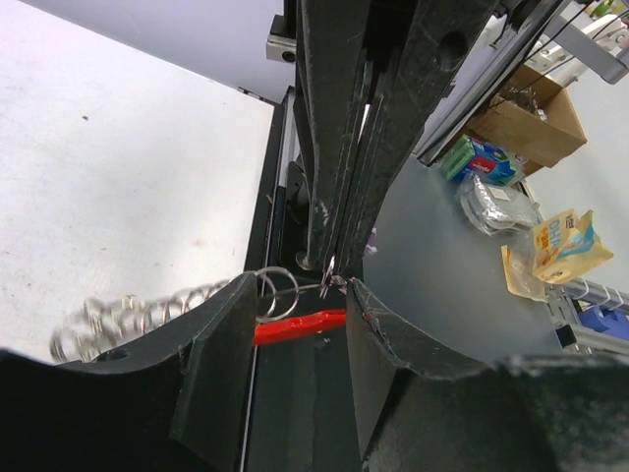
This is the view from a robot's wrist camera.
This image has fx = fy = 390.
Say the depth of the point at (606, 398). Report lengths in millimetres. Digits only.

31

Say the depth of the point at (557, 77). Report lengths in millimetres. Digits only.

1007

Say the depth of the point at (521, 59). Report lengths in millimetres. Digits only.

617

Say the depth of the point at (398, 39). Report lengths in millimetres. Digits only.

110

